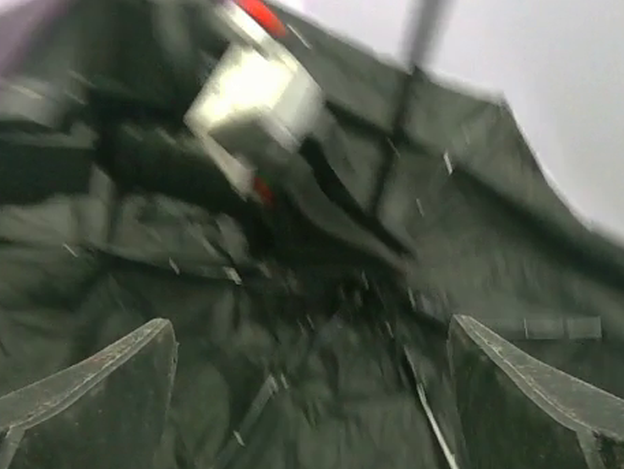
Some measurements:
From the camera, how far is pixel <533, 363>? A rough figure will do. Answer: 10 cm
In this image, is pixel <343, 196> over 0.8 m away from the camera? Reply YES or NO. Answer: NO
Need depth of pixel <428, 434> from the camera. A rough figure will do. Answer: 41 cm
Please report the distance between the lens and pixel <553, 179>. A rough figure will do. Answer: 63 cm
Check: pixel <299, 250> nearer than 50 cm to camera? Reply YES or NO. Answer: YES
